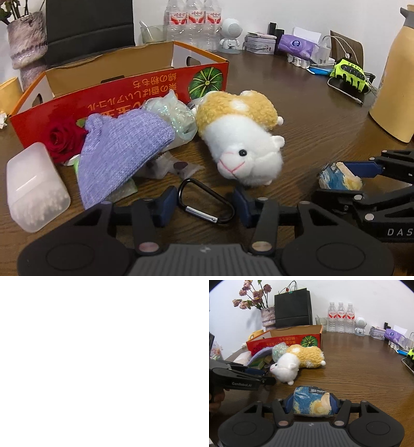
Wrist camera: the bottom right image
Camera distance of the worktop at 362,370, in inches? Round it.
9

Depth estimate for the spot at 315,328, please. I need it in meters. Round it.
0.49

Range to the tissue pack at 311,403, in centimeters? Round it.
12

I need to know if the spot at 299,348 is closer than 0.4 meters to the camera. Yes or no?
Yes

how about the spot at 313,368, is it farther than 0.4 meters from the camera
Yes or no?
No

